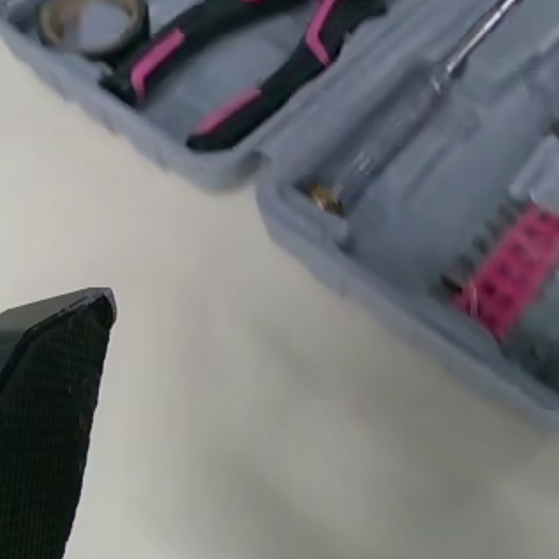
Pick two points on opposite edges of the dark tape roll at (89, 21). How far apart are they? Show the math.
Physical span ≈ 4.2 cm
Edges: (39, 21), (149, 21)
Span in the image = 149 - 39 = 110 px
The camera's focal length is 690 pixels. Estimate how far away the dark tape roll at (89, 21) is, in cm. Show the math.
Distance from the camera = focal length × physical span / span in the image = 690 × 4.2 / 110 = 26.3 cm
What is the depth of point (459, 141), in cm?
23.1
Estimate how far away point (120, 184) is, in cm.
22.4
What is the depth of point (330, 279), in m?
0.20
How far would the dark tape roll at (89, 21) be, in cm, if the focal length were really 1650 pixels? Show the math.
Distance from the camera = focal length × physical span / span in the image = 1650 × 4.2 / 110 = 63.0 cm
